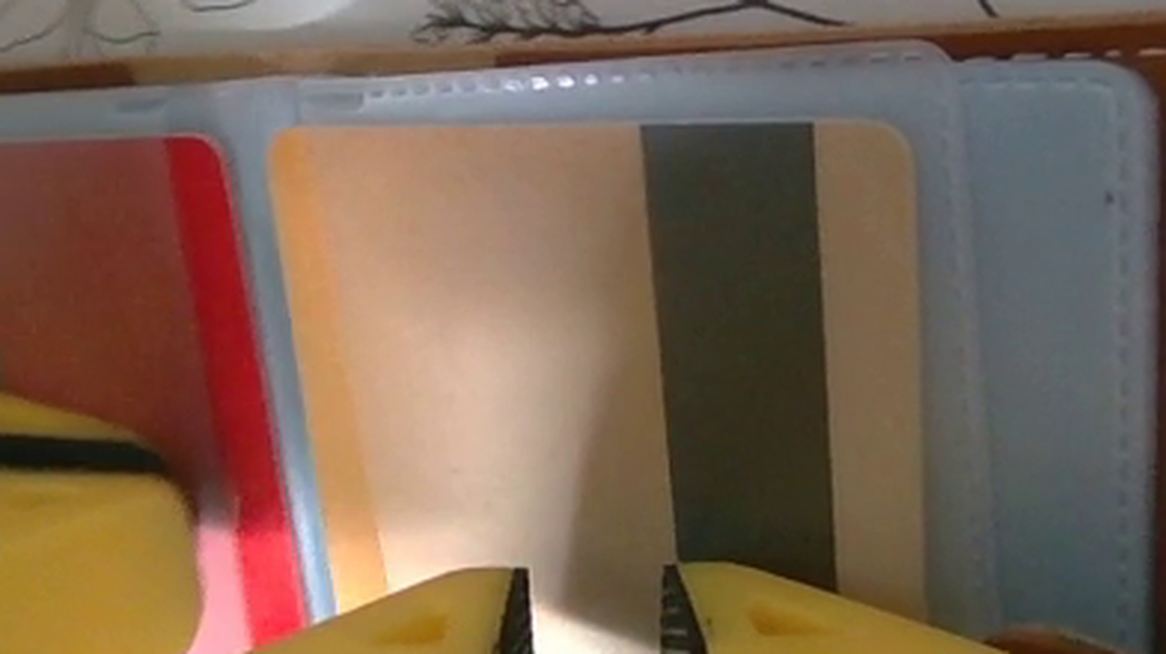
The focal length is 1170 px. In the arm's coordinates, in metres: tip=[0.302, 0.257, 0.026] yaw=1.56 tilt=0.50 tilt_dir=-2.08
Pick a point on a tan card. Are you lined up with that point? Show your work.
Tan card: at (584, 593)
Spot straight below the gripper: (618, 594)
Error right in the picture: about -0.004 m
Error up in the picture: about -0.001 m
Picture right, in the arm's axes = (cos(yaw), sin(yaw)) = (cos(1.56), sin(1.56)) = (0.011, 1.000)
Picture up, in the arm's axes = (-sin(yaw), cos(yaw)) = (-1.000, 0.011)
Move = error right * picture right + error up * picture up = -0.004 * (0.011, 1.000) + (-0.001) * (-1.000, 0.011) = (0.001, -0.004) m
Goal = tip + move = (0.302, 0.257) + (0.001, -0.004) = (0.303, 0.253) m
Length of the move = sqrt(0.001^2 + (-0.004)^2) = 0.004 m
Lined up (within 0.02 m)? 0.004 < 0.02, so yes
